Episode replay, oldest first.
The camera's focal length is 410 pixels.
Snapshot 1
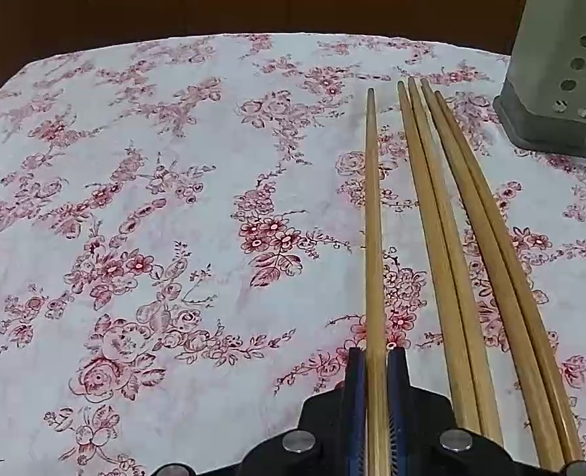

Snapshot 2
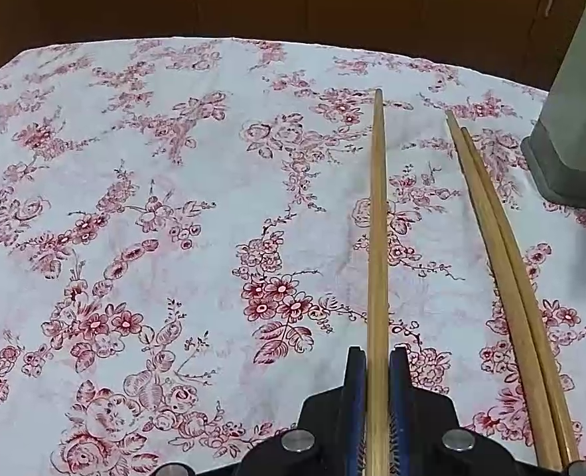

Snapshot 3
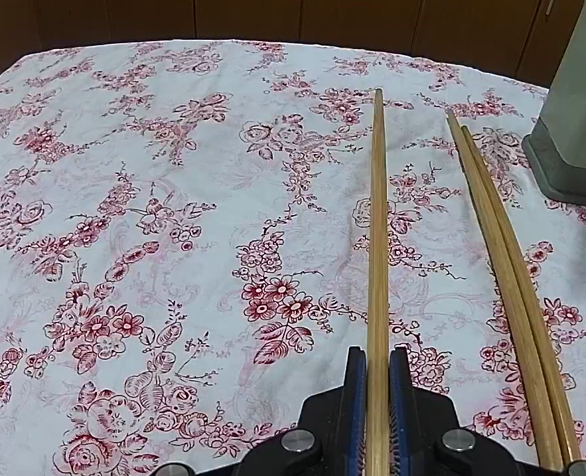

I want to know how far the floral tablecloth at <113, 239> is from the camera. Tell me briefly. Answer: Roughly 162 millimeters from the viewpoint.
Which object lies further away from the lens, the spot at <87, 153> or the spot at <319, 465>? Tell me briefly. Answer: Farther: the spot at <87, 153>
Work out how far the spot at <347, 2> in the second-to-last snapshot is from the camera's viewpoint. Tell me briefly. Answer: About 1133 millimeters.
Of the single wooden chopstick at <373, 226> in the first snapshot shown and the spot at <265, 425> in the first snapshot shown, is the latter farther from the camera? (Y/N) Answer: N
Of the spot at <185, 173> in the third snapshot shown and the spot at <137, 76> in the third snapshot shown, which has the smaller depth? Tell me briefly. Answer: the spot at <185, 173> in the third snapshot shown
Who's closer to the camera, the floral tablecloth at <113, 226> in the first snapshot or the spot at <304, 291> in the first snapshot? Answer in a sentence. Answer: It's the spot at <304, 291> in the first snapshot.
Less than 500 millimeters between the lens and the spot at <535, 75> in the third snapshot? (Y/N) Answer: N
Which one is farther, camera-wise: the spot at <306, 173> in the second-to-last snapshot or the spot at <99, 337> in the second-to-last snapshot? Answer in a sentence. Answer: The spot at <306, 173> in the second-to-last snapshot lies farther out.
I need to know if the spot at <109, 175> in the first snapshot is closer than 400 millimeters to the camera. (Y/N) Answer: Y
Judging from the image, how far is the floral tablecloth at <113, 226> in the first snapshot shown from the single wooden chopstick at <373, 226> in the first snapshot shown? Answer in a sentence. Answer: The distance is about 115 millimeters.
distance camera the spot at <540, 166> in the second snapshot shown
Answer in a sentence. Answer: The depth is 192 millimeters.
